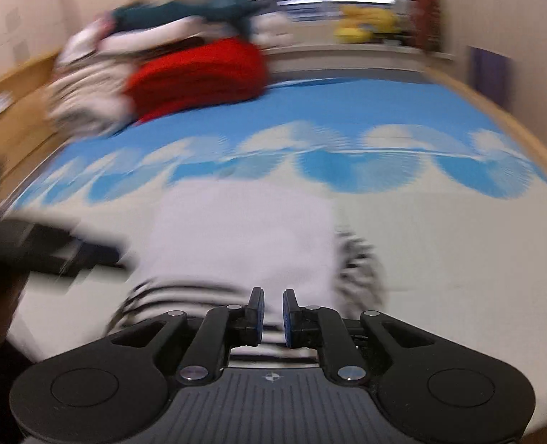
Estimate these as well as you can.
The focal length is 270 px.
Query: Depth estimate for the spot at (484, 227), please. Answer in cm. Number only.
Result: 33.0
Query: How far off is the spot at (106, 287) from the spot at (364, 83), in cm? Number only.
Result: 109.3
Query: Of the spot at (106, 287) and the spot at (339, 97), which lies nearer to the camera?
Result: spot at (106, 287)
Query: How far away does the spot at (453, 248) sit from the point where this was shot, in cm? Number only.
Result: 31.7
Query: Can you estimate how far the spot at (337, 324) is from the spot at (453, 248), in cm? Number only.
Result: 33.1
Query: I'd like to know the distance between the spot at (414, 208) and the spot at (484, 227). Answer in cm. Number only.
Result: 12.8
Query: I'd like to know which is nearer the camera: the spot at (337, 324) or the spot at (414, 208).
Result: spot at (337, 324)
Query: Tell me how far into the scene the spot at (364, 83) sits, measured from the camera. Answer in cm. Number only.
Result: 94.7
